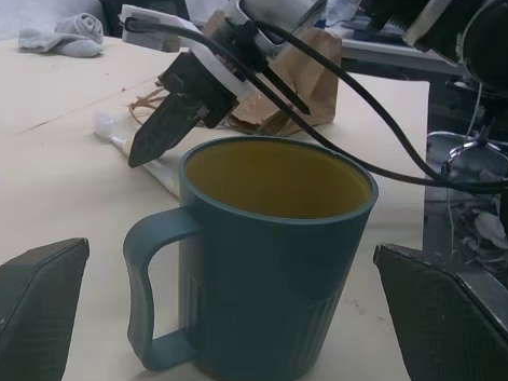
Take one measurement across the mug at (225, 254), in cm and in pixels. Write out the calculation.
Actual span ≈ 8.9 cm
Opposite edges: (138, 222), (338, 297)
Apparent span = √((338 - 138)² + (297 - 222)²) = 214 px
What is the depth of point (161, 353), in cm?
19.4
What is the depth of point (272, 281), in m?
0.160
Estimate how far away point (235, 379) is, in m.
0.193
